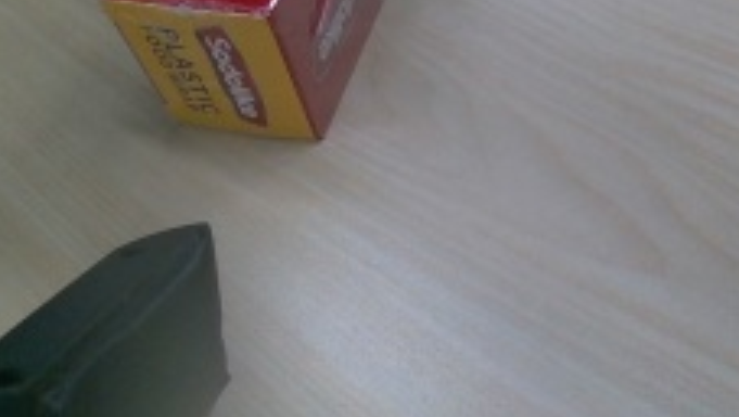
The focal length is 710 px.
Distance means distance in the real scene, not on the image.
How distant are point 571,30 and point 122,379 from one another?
20.1 cm

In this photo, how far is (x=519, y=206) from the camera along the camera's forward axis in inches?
7.83

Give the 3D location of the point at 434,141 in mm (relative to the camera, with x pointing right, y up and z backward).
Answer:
(21, 21, -218)

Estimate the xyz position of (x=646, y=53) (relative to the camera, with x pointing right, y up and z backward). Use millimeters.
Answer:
(91, 51, -222)

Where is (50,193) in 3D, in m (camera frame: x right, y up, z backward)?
(-0.097, 0.005, -0.235)

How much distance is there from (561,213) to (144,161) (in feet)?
0.431

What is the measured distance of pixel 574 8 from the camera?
23.9cm

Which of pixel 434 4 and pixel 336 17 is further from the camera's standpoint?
pixel 434 4

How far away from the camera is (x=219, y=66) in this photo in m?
0.208

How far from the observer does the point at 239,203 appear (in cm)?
21.9

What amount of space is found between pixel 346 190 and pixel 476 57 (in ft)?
0.214

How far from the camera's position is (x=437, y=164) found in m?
0.213

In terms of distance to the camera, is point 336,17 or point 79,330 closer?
point 79,330

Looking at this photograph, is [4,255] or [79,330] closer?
[79,330]

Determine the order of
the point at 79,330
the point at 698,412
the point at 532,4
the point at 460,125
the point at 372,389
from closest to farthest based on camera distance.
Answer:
the point at 79,330 → the point at 698,412 → the point at 372,389 → the point at 460,125 → the point at 532,4

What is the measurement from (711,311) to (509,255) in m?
0.054

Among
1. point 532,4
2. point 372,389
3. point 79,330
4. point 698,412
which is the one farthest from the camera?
point 532,4

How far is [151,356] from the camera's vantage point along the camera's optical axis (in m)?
0.077

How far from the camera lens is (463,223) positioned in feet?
0.655

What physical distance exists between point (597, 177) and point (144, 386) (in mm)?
154

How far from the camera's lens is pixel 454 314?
0.185 meters

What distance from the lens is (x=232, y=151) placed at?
0.231 metres

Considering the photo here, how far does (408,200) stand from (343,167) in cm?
2.5
